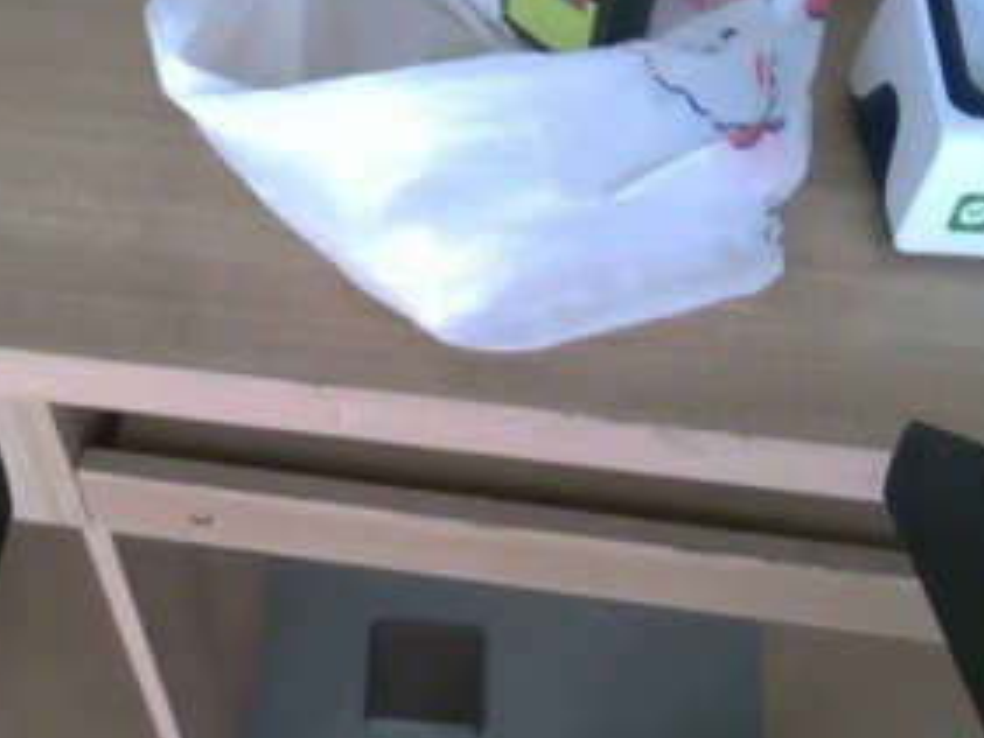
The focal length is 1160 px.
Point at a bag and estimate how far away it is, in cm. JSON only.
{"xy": [534, 190], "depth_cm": 38.0}
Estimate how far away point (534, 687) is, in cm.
111.8
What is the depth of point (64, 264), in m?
0.447
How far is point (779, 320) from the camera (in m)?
0.438
